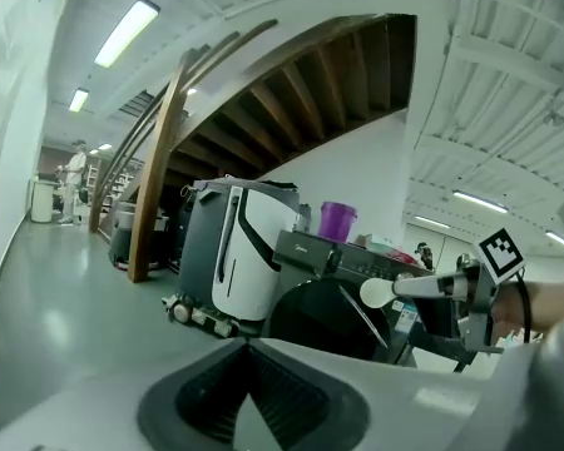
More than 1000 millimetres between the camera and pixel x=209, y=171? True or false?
true
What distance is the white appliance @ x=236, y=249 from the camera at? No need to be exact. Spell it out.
one thousand sixty millimetres
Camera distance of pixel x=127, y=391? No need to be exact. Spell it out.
thirty-seven millimetres
